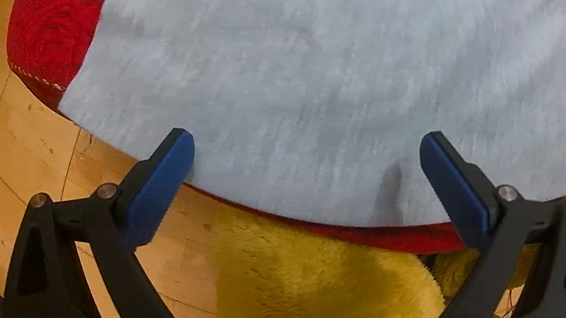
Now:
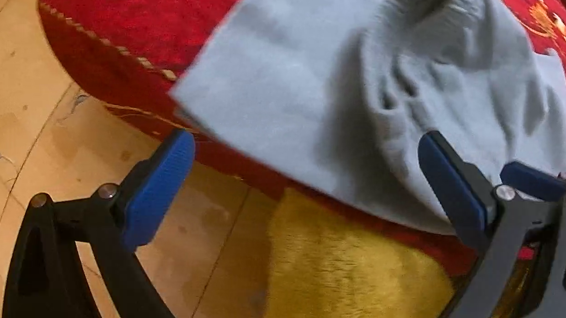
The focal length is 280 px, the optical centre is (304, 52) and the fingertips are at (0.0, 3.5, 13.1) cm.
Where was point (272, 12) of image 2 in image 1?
[128, 10]
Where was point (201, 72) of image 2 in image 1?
[78, 84]
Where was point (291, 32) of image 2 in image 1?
[149, 24]
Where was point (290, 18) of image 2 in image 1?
[147, 11]
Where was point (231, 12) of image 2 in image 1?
[97, 23]
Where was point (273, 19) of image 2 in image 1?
[130, 18]
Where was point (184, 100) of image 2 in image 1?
[67, 111]
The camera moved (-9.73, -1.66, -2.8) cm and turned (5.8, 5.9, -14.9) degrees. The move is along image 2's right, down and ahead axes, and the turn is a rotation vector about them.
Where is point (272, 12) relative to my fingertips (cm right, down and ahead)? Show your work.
Same point in image 1: (128, 10)
Lens distortion: too large to triangulate
Depth by eye ≈ 17.0 cm
Right of the camera = (x - centre x) × depth / focal length = (272 - 304) × 17.0 / 280 = -1.9 cm
Down from the camera = (y - centre y) × depth / focal length = (12 - 52) × 17.0 / 280 = -2.4 cm
Offset = (right, down, depth) - fingertips = (-1.9, -2.4, 17.0) - (0.0, 3.5, 13.1) = (-1.9, -5.9, 3.9) cm
Would closing now pinch that exact spot? no
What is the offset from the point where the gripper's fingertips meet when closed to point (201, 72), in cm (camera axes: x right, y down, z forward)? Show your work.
Same point in image 1: (78, 84)
Lens distortion: too large to triangulate
Depth by eye ≈ 14.1 cm
Right of the camera ≈ -5.4 cm
Down from the camera ≈ 1.1 cm
Offset = (right, down, depth) - fingertips = (-5.4, 1.1, 14.1) - (0.0, 3.5, 13.1) = (-5.4, -2.4, 1.0) cm
Would closing now pinch that exact spot? no
